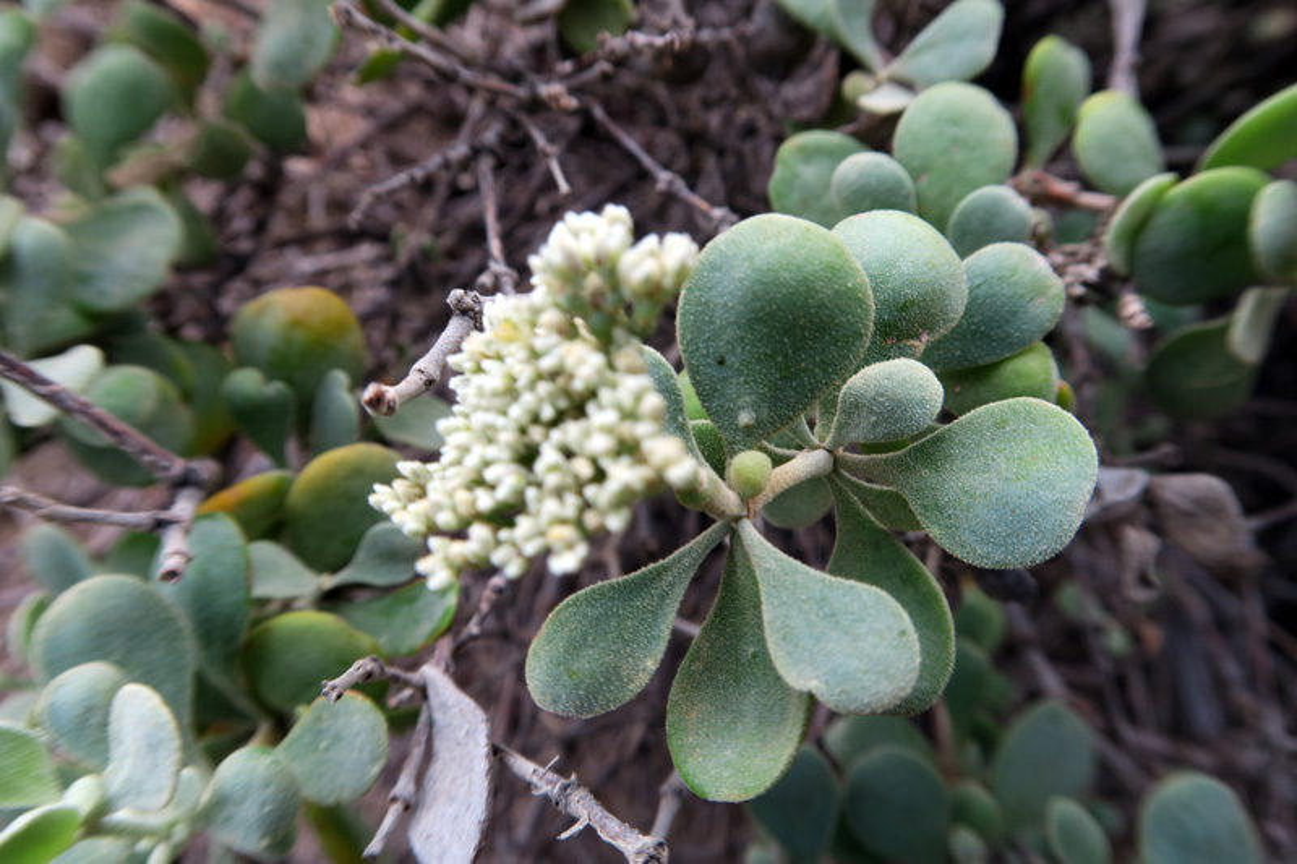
How far should the jaws open to grab the small round leaf at (997,482)?
[a] 0.019 meters
[b] 0.036 meters
Answer: a
Width of the dead branch at (665,175) please. Measure in meters.
Answer: 0.003 meters
how far the fleshy green leaf at (731,699) from the rosette of leaves at (873,592)
[a] 0.173 meters
[b] 0.046 meters
[c] 0.023 meters
[d] 0.089 meters
Answer: c
The fleshy green leaf at (731,699) width, in meters?
Answer: 0.017 meters
What's the distance from my viewpoint to the white flower cluster at (548,414)?
[a] 0.055 meters
[b] 0.101 meters
Answer: b
Report the longest visible dimension of the white flower cluster at (548,414).
[a] 0.041 meters
[b] 0.061 meters
Answer: a
Can u tell how long the fleshy green leaf at (731,699) is
[a] 0.031 meters
[b] 0.067 meters
Answer: a
which one closer to camera, the fleshy green leaf at (731,699) or the dead branch at (665,175)?
[a] the dead branch
[b] the fleshy green leaf
Answer: b
